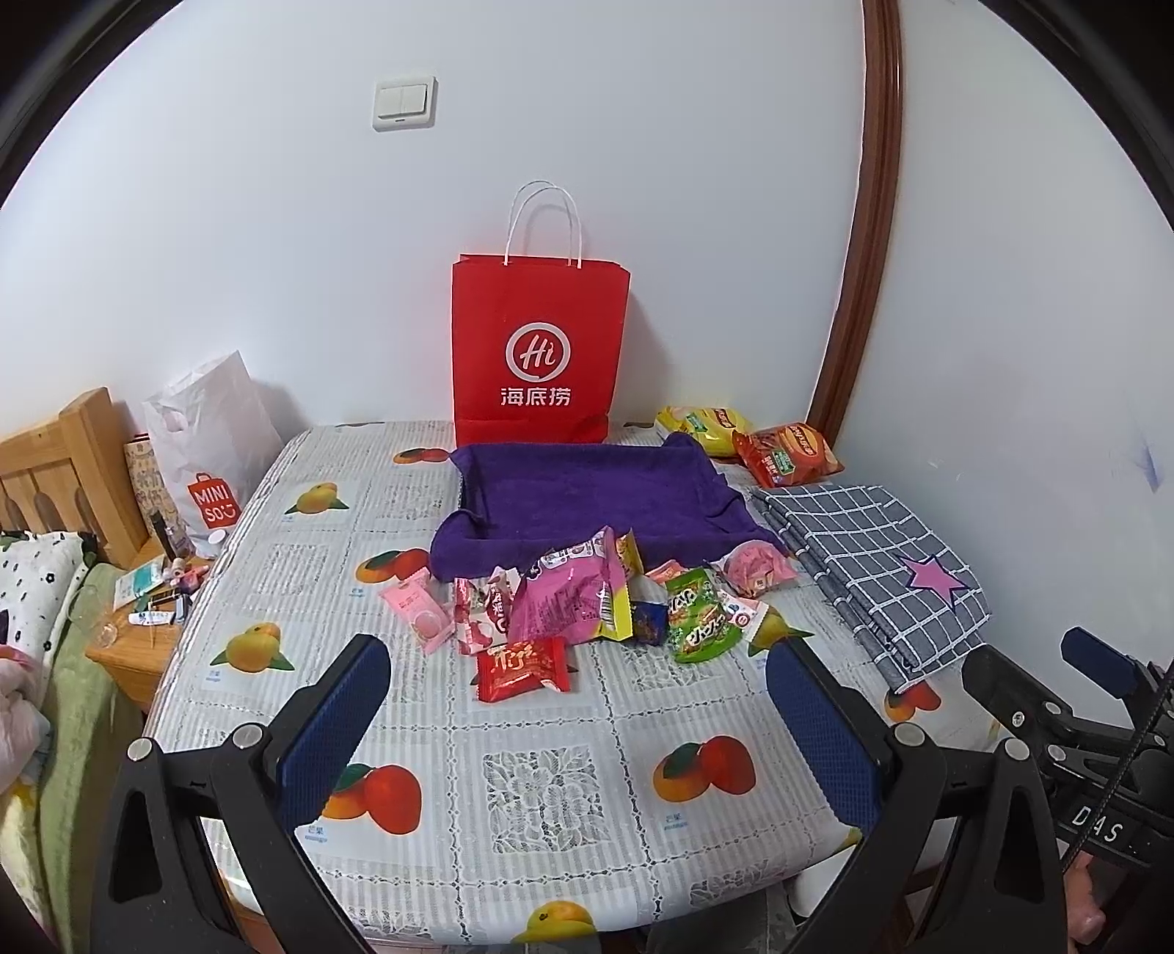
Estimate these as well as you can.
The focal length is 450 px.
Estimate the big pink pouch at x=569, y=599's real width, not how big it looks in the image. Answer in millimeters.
about 96 millimeters
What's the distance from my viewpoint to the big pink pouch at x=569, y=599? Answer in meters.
about 0.362 meters
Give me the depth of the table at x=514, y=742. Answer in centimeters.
about 29.1 centimeters
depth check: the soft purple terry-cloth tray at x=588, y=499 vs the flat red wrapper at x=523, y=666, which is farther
the soft purple terry-cloth tray
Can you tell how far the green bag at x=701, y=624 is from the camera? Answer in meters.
about 0.371 meters
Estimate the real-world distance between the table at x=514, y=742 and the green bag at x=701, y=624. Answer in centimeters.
about 18.4 centimeters
